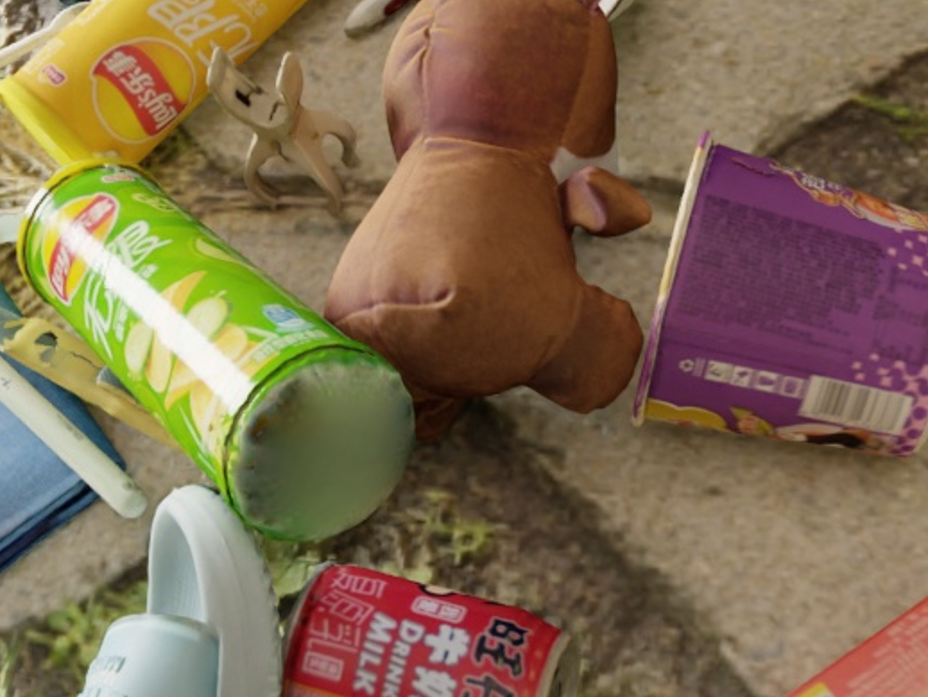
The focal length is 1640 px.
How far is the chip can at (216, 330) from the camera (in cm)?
62.1
